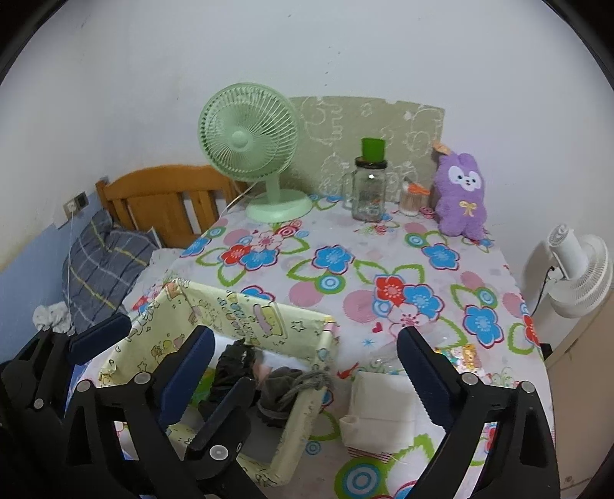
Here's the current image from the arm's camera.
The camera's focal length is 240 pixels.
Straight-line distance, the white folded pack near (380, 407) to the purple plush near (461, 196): 47 cm.
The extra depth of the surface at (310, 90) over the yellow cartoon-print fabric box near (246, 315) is 25 cm.
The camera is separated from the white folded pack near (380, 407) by 20 cm.
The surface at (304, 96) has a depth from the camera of 51 cm.
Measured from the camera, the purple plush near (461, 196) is 44 cm away.
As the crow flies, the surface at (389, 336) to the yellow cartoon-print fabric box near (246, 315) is 19 cm.
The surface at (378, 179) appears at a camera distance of 46 cm.
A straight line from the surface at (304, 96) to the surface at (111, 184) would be 102 cm long.
